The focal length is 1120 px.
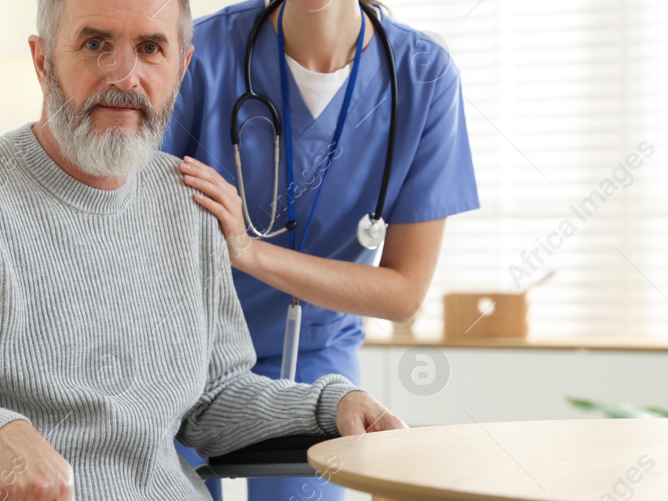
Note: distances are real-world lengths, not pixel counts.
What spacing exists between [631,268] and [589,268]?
128 millimetres

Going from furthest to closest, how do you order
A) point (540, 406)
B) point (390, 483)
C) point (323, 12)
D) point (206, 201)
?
point (540, 406), point (323, 12), point (206, 201), point (390, 483)

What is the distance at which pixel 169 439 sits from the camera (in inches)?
56.4

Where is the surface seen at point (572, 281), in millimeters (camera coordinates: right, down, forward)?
(768, 99, 3686)

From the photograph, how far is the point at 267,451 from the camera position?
144 centimetres

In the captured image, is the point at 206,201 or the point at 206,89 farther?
the point at 206,89

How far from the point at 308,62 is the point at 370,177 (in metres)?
0.23

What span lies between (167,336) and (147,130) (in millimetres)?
269

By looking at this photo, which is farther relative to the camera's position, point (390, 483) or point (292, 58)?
point (292, 58)

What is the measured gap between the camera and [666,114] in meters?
3.61

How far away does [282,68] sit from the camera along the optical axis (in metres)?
1.91

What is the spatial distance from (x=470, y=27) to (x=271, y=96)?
6.51 ft

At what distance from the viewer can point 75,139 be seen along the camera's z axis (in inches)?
54.9

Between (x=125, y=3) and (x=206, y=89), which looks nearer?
(x=125, y=3)

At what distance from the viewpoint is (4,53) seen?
11.6ft

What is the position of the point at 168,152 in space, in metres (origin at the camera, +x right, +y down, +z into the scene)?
(-0.27, -0.16, 1.85)

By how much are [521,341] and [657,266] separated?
1.97ft

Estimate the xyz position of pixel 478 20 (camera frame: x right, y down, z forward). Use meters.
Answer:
(0.48, -0.77, 3.76)

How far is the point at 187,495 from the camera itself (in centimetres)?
142

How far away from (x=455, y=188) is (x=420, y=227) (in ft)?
0.32

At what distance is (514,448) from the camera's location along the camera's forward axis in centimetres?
115

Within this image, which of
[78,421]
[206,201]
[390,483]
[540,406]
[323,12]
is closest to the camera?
[390,483]

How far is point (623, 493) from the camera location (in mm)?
932
